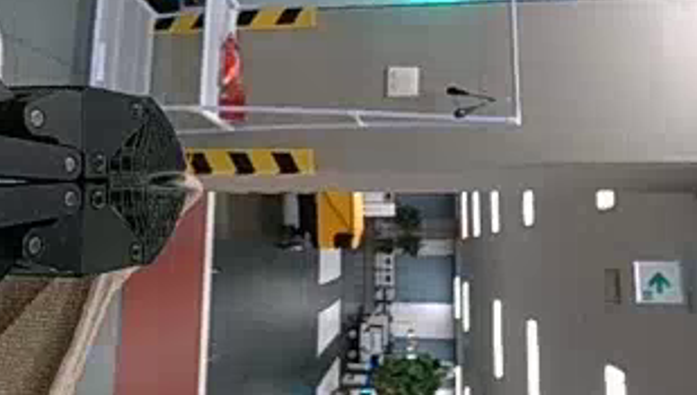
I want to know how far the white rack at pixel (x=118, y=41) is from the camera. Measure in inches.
73.0 in
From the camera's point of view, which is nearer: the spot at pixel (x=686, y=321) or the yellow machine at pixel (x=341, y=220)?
the spot at pixel (x=686, y=321)
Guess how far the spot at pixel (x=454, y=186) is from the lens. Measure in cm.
242.4 cm
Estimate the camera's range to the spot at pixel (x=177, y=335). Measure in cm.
257.3 cm
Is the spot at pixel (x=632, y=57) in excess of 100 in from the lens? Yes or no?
no
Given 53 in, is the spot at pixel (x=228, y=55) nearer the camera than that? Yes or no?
no
